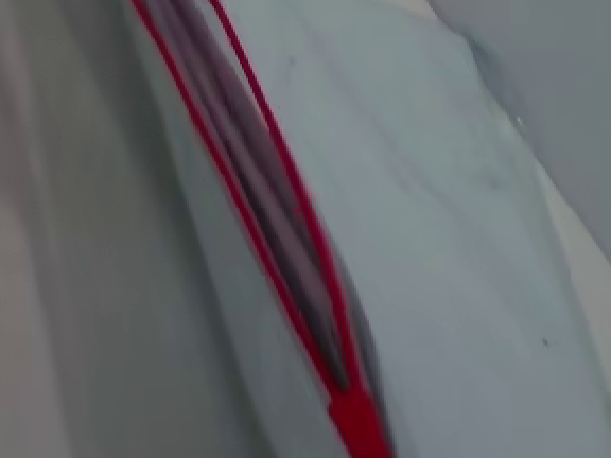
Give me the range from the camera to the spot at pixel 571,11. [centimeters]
42.8

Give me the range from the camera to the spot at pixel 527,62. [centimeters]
44.6

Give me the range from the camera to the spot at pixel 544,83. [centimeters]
44.3

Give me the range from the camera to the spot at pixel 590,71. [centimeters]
43.1

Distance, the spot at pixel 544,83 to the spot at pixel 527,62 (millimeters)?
9

